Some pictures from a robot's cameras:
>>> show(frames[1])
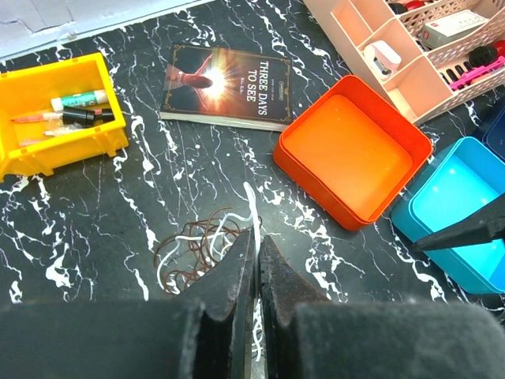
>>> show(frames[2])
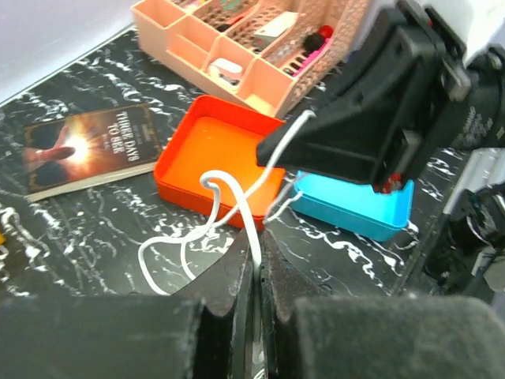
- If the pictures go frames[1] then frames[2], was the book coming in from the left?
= no
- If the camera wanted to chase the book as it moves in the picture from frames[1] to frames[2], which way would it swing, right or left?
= left
